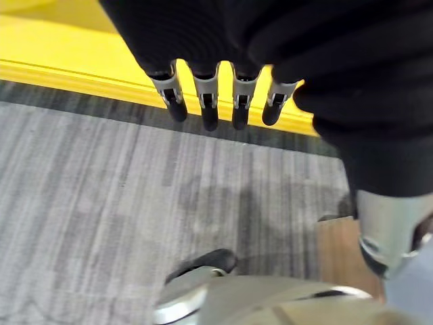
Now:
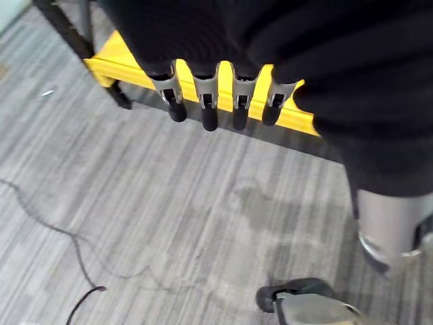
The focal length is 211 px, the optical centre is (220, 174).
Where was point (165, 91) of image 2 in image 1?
on the gripper
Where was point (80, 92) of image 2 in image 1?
out of view
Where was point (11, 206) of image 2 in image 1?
out of view
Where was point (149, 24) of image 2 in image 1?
on the gripper
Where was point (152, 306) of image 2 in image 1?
out of view
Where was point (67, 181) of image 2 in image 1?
out of view
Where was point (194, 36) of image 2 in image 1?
on the gripper
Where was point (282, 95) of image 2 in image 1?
on the gripper
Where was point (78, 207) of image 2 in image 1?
out of view
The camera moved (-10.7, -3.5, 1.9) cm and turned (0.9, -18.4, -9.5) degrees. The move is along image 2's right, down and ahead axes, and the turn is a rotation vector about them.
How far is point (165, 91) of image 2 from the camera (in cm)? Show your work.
Match in image 1: it moves with the camera, so can't triangulate
Estimated depth ≈ 12.6 cm
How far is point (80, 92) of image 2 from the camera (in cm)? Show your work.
Match in image 1: out of view, so can't triangulate
Estimated depth ≈ 83.7 cm
